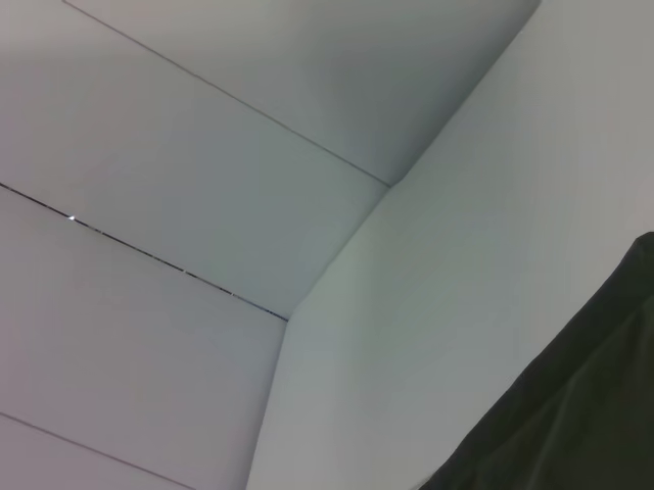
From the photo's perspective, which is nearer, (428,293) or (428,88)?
(428,293)

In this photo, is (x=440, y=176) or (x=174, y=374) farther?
(x=174, y=374)

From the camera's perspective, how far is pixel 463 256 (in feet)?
2.237

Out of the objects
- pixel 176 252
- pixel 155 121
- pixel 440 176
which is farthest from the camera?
pixel 176 252

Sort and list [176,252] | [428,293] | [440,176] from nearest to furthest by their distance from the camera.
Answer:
[428,293], [440,176], [176,252]

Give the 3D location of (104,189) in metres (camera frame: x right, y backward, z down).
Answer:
(-0.407, -1.112, -0.104)

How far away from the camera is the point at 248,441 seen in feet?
3.610

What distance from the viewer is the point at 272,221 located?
1.141m

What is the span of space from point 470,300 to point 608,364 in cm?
21.9

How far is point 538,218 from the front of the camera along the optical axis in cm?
57.2

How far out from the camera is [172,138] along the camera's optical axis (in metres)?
1.040

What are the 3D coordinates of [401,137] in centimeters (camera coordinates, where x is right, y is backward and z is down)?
(11.1, -101.0, -18.0)

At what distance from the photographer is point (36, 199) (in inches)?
44.42

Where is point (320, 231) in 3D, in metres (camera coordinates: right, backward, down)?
(-0.024, -1.152, -0.030)

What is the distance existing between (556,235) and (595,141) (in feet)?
0.306

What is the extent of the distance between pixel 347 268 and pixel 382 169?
0.183m

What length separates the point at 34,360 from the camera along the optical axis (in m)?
0.985

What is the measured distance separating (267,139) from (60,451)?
576mm

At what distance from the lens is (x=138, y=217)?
1148 mm

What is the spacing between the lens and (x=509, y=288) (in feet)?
1.838

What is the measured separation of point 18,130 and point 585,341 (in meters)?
0.971

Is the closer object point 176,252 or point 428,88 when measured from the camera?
point 428,88

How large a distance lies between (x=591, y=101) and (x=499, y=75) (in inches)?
11.42
